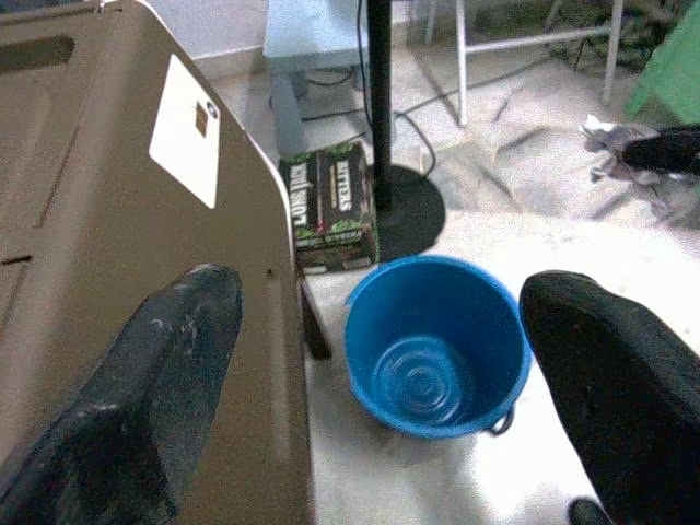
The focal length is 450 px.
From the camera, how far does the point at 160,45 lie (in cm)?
27.2

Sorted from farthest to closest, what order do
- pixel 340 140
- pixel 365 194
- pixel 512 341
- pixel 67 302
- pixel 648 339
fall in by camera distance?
pixel 340 140
pixel 365 194
pixel 512 341
pixel 67 302
pixel 648 339

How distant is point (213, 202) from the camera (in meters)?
0.268

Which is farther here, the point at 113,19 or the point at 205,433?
the point at 113,19

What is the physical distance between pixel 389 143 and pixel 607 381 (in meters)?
0.854

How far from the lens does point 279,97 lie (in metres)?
1.060

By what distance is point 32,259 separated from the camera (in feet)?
0.538

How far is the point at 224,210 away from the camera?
0.915 feet

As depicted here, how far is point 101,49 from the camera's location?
0.238 metres

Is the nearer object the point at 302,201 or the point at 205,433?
the point at 205,433

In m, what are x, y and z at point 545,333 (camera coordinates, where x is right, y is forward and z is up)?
(0.040, 0.092, -0.015)

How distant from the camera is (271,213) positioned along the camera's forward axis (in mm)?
360

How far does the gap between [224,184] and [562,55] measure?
137.9 centimetres

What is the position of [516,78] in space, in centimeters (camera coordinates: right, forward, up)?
(47.9, 127.7, 53.6)

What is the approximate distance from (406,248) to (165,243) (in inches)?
31.10

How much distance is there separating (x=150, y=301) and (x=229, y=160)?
0.833 feet

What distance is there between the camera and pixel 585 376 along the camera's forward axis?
0.077m

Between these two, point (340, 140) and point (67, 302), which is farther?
point (340, 140)

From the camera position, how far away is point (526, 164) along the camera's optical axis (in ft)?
3.611

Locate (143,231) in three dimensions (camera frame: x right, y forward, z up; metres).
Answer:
(-0.096, 0.205, 0.015)

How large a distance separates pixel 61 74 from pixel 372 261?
0.731 metres

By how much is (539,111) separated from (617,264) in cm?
49.5

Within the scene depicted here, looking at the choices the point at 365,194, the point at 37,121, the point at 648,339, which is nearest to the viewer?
the point at 648,339
